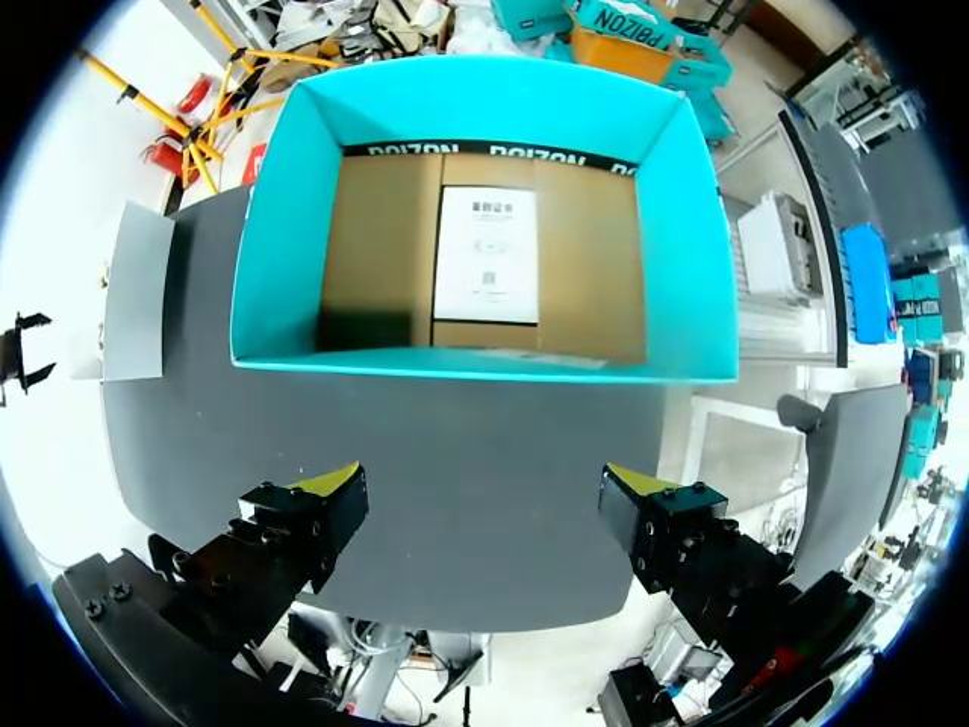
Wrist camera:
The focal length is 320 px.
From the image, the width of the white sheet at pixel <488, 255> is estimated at 111 millimetres.
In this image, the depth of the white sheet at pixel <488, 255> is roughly 346 millimetres.
